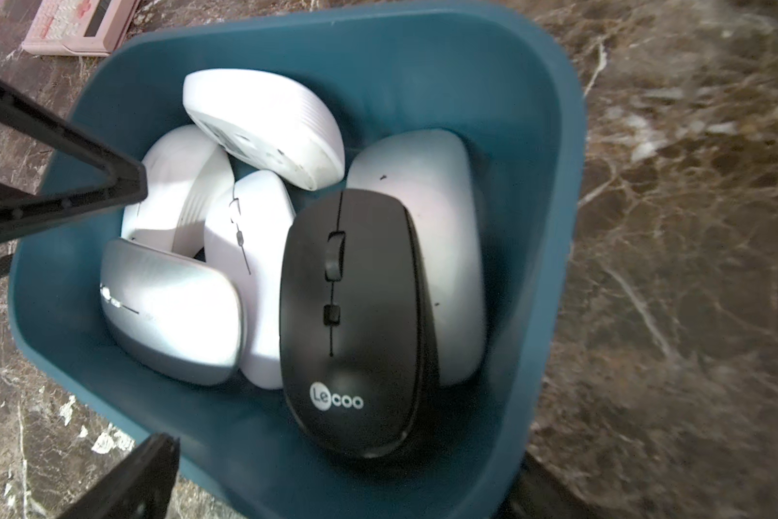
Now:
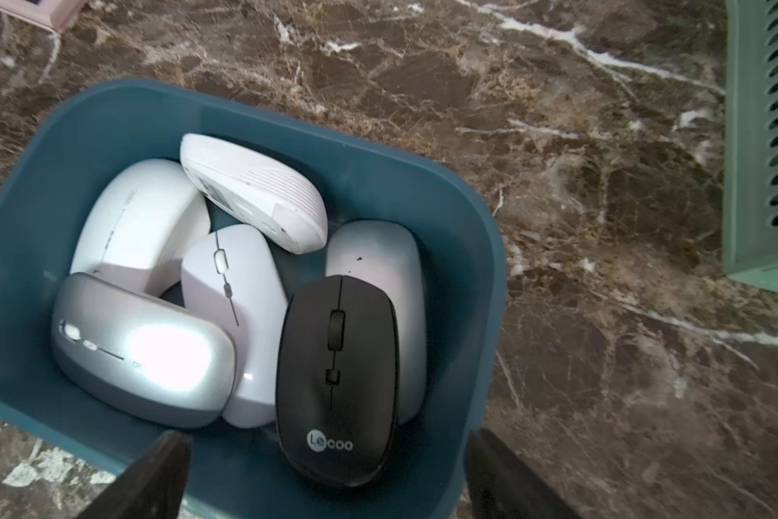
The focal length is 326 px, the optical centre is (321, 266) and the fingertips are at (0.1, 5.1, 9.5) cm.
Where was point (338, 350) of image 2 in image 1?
[337, 280]
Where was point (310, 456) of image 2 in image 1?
[317, 416]
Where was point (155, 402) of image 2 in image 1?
[172, 358]
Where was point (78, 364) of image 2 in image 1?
[114, 324]
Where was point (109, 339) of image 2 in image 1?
[128, 295]
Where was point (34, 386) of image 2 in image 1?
[86, 350]
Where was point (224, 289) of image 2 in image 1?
[236, 237]
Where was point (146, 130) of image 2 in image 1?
[164, 96]
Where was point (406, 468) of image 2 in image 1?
[458, 440]
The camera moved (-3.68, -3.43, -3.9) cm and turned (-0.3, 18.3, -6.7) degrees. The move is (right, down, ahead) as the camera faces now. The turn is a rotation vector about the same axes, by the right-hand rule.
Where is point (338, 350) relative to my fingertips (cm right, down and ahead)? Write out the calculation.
Same point in image 1: (337, 280)
Lens distortion: small
Without the rotation = (337, 280) rotated by (0.3, -18.3, 6.7) degrees = (229, 274)
Shift in x = 229 - 338 = -109 px
Pixels from centre = 229 - 321 = -92 px
Depth = (focal length · move right - pixels from centre · move ahead) / shift = (326 · (-3.68) - (-92) · (-3.9)) / (-109) = (-1199.68 - 358.8) / (-109) = -1558.48 / (-109) = 14.3 cm
Right of the camera ≈ 0.7 cm
Down from the camera ≈ 3.4 cm
From the fingertips = (right, down, depth) - fingertips = (0.7, 3.4, 14.3) - (0.1, 5.1, 9.5) = (0.6, -1.7, 4.8) cm
Between the fingers? no
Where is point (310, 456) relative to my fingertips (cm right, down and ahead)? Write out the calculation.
Same point in image 1: (317, 416)
Lens distortion: small
Without the rotation = (317, 416) rotated by (0.3, -18.3, 6.7) degrees = (190, 416)
Shift in x = 190 - 310 = -120 px
Pixels from centre = 190 - 321 = -131 px
Depth = (focal length · move right - pixels from centre · move ahead) / shift = (326 · (-3.68) - (-131) · (-3.9)) / (-120) = (-1199.68 - 510.9) / (-120) = -1710.58 / (-120) = 14.3 cm
Right of the camera ≈ -0.5 cm
Down from the camera ≈ 7.8 cm
From the fingertips = (right, down, depth) - fingertips = (-0.5, 7.8, 14.3) - (0.1, 5.1, 9.5) = (-0.6, 2.7, 4.8) cm
Between the fingers? no
